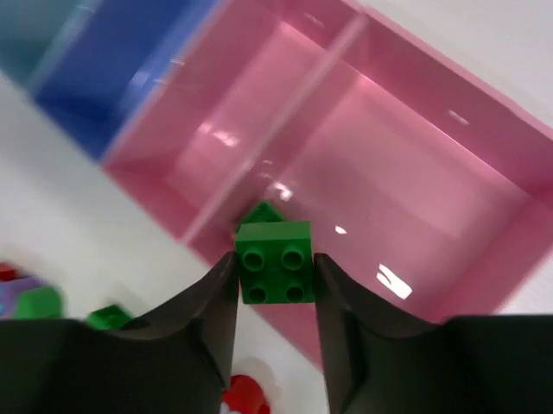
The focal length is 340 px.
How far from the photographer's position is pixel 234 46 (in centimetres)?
23.5

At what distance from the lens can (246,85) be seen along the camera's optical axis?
26.3 cm

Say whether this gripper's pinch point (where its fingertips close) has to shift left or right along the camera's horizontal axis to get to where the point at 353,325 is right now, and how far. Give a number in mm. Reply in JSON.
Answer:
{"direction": "right", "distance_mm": 18}

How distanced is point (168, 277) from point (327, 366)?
19.9 cm

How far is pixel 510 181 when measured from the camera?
22.7 centimetres

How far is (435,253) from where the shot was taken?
0.23 m

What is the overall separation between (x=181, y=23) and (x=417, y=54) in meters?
0.19

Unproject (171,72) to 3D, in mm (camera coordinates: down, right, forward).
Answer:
(-84, -68, 206)

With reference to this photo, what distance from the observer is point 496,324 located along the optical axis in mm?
34

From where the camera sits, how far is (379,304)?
8.9cm

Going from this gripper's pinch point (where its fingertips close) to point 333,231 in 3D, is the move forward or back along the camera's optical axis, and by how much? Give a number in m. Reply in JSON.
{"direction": "forward", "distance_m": 0.099}

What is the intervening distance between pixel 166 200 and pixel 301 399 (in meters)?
0.18

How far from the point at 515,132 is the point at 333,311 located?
154 millimetres

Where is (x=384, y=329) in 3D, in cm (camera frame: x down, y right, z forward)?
(2.4, 2.0, 6.8)

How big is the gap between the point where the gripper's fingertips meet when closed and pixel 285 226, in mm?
16

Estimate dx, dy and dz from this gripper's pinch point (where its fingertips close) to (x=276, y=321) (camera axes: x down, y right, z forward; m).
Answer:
(0.039, -0.001, 0.039)

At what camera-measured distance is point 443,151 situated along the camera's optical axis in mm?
236

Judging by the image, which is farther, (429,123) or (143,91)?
(143,91)

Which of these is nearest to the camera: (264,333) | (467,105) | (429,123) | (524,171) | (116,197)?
(467,105)

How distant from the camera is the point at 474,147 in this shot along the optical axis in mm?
224

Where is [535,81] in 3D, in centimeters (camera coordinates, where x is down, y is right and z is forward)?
(-8.8, 17.0, 22.7)

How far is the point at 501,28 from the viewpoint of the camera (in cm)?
23.1

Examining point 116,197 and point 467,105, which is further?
point 116,197

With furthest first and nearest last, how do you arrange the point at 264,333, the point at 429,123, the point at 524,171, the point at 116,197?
the point at 116,197
the point at 264,333
the point at 429,123
the point at 524,171

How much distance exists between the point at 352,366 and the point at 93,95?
10.94 inches

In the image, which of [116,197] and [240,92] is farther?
[116,197]

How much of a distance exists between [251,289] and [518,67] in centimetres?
23.4
